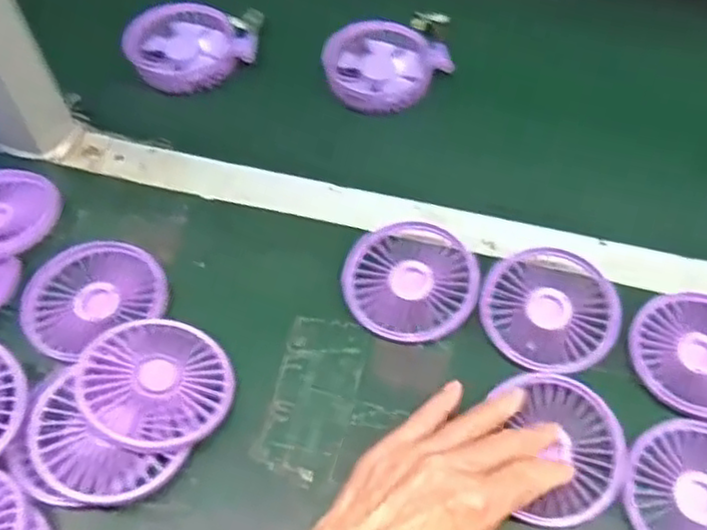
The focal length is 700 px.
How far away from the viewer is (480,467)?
0.360m

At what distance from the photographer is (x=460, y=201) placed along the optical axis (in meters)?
0.935

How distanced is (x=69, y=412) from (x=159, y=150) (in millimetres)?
244

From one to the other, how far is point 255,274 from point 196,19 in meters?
0.273

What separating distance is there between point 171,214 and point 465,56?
509 mm

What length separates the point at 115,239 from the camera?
1.749ft

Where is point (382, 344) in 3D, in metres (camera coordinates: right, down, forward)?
(0.020, 0.053, 0.464)

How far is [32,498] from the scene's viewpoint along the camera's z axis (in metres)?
0.416

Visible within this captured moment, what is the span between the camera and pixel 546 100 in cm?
89.8

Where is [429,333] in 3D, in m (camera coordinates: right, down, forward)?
(0.050, 0.045, 0.457)

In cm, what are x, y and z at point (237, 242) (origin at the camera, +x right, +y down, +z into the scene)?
(-8.3, -1.6, 51.6)

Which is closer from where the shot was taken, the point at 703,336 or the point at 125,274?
the point at 703,336

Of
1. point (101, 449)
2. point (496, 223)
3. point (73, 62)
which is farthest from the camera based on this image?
point (73, 62)

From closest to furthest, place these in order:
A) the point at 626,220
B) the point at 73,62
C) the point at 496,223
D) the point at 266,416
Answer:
the point at 266,416 < the point at 496,223 < the point at 73,62 < the point at 626,220

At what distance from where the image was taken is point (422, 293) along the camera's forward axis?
471 mm

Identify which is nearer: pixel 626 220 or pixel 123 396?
pixel 123 396

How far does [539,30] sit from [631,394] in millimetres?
607

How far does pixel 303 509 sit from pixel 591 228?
2.046ft

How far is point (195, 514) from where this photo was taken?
416mm

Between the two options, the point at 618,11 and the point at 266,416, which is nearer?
the point at 266,416

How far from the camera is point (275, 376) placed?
46.7cm

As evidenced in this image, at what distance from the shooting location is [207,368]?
17.57 inches

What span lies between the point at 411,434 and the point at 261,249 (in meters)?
0.189
